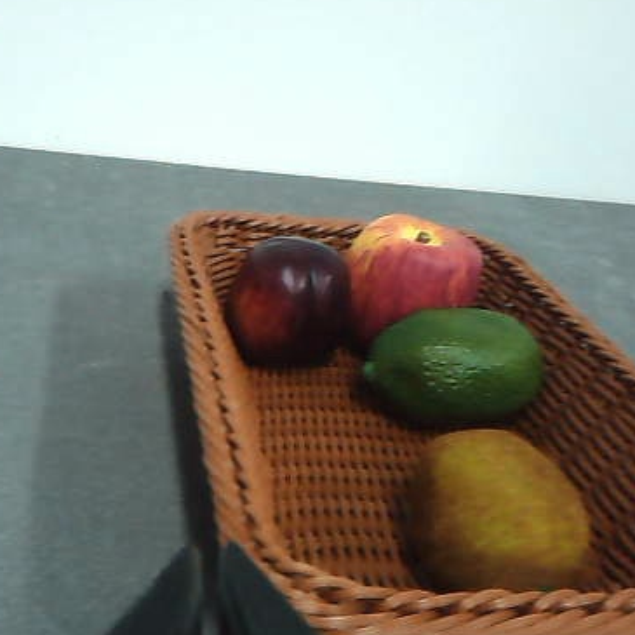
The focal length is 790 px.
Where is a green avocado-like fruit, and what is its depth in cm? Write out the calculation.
Location: (454, 364)
Opposite edges: (362, 368), (541, 368)
Span in pixels = 541 - 362 = 179 px
True span: about 7.9 cm
Depth = focal length * true span / span in pixels = 790 * 7.9 / 179 = 34.9 cm
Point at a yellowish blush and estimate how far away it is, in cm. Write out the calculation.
Location: (385, 233)
Opposite edges: (357, 237), (441, 226)
Span in pixels = sqrt((441 - 357)^2 + (237 - 226)^2) = 85 px
True span: about 4.5 cm
Depth = focal length * true span / span in pixels = 790 * 4.5 / 85 = 41.8 cm
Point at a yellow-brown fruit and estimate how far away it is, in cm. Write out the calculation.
Location: (498, 510)
Opposite edges: (406, 509), (587, 509)
Span in pixels = 587 - 406 = 181 px
True span: about 6.1 cm
Depth = focal length * true span / span in pixels = 790 * 6.1 / 181 = 26.6 cm
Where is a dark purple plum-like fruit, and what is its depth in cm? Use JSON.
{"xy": [286, 301], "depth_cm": 37.4}
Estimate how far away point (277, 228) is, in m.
0.441
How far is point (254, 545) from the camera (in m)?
0.218
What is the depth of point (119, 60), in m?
0.658
